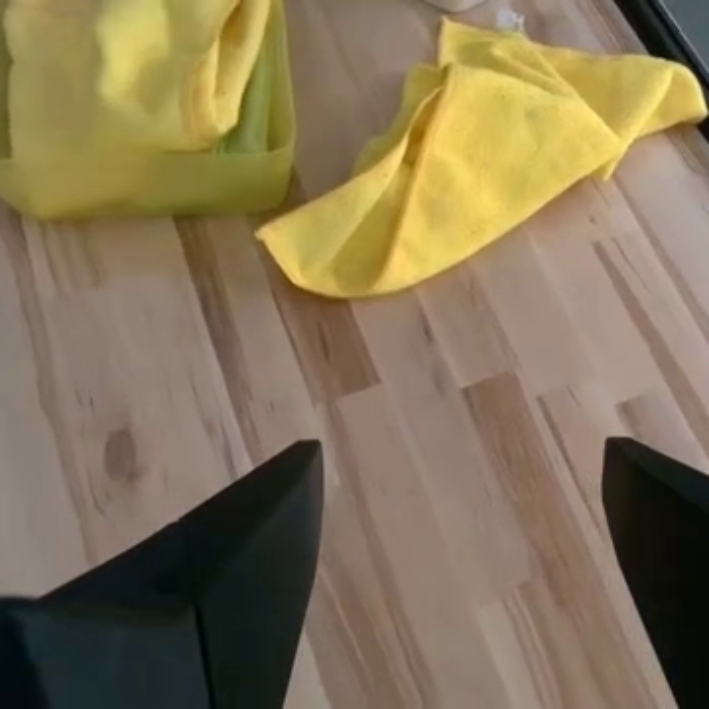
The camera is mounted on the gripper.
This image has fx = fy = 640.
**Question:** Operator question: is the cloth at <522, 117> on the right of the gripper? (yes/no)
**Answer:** Yes.

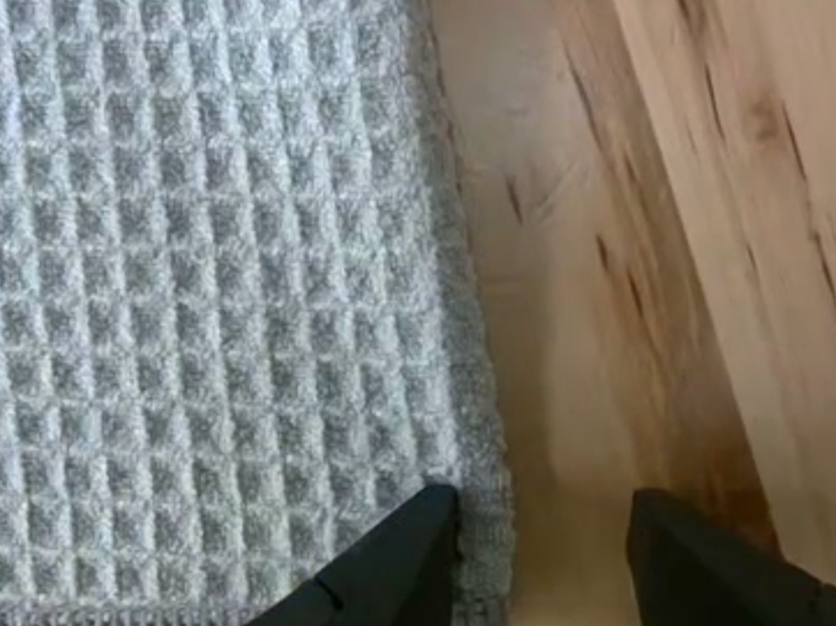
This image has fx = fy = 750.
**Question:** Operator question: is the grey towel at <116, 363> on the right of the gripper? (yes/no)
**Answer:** No.

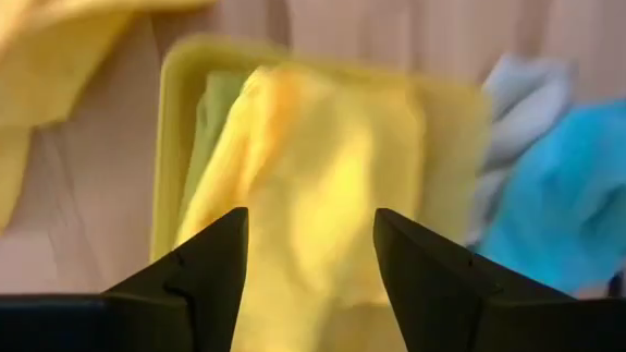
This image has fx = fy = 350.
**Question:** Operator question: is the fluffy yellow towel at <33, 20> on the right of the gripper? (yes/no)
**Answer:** No.

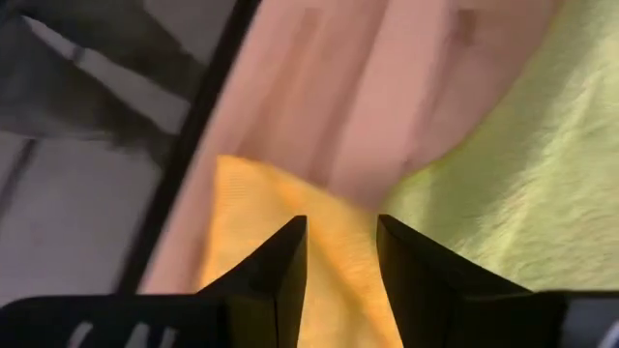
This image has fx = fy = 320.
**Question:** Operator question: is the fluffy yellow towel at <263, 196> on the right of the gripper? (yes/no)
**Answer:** No.

